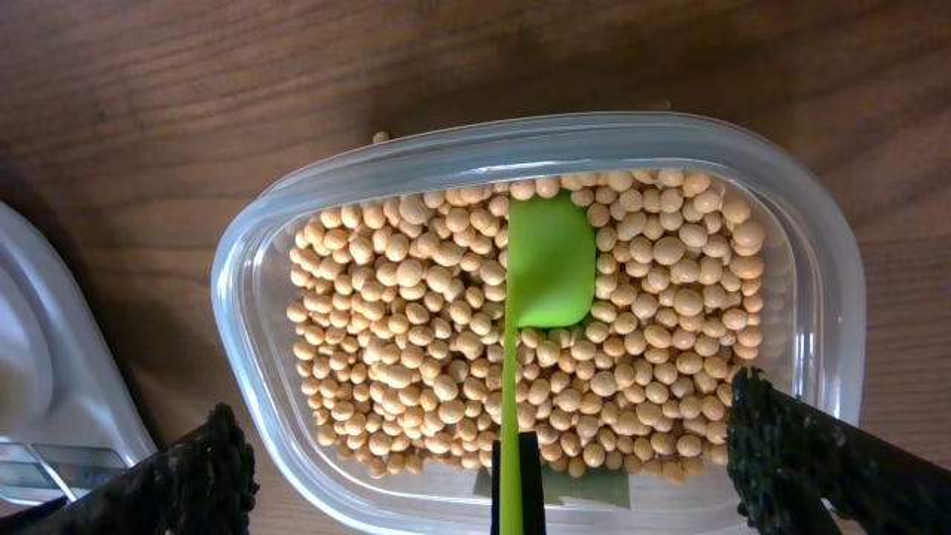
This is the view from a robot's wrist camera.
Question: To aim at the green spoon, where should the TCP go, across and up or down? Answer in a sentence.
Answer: The move is 0.022 m to the right and 0.009 m up.

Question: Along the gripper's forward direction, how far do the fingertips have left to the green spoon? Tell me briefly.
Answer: Roughly 0.045 m ahead of the tips.

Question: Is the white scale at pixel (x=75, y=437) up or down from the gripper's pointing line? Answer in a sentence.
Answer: For pointing at the white scale at pixel (x=75, y=437), the required vertical shift in the gripper's own frame is down.

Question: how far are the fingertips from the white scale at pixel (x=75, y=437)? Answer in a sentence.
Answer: The fingertips are 0.292 m from the white scale.

